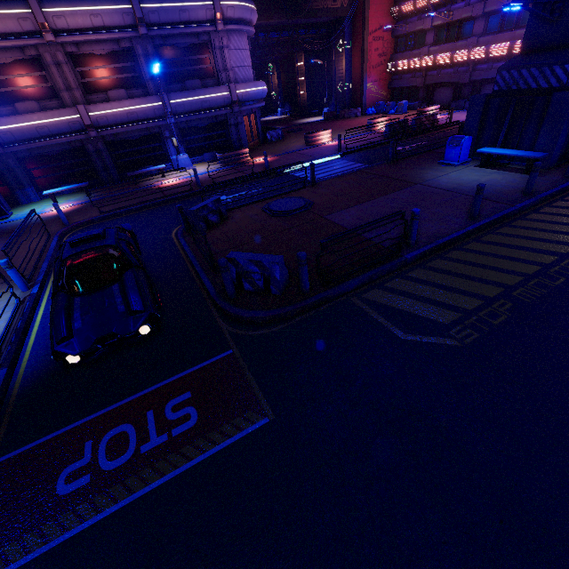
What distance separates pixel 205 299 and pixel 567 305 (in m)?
8.13

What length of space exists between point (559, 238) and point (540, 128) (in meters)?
6.94

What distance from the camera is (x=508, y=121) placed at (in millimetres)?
12219

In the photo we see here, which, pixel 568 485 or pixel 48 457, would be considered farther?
pixel 48 457

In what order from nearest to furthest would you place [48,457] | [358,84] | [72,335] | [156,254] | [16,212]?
1. [48,457]
2. [72,335]
3. [156,254]
4. [16,212]
5. [358,84]

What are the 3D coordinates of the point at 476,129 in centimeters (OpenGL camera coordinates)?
(915, 737, -1352)

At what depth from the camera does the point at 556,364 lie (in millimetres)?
4801

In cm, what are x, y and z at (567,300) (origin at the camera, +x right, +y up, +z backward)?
(594, -33, -597)

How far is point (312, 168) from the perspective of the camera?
529 inches

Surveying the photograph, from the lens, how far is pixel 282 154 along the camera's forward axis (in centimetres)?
2116

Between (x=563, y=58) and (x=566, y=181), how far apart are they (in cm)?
468

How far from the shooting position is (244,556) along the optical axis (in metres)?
3.32

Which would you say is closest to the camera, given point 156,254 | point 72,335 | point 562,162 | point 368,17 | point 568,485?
point 568,485

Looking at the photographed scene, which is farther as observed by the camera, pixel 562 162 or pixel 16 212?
pixel 16 212

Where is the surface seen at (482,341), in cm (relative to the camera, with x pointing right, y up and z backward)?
(374, -108, -538)

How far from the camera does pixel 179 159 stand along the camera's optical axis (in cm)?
2044

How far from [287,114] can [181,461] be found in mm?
53357

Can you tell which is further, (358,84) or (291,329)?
(358,84)

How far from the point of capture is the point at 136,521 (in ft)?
12.3

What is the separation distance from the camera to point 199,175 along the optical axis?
18906 millimetres

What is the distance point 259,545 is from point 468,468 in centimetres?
283

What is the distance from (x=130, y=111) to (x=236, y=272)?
1775 cm

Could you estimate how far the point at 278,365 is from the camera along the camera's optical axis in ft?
18.1
